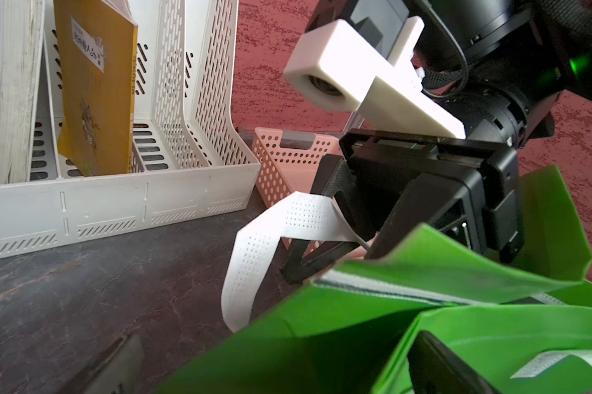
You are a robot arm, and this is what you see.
How far does the hand have to reach forward to get level with the basket located at (116,206)?
=> ~217 mm
hmm, the basket located at (116,206)... left of my hand or right?
=> Left
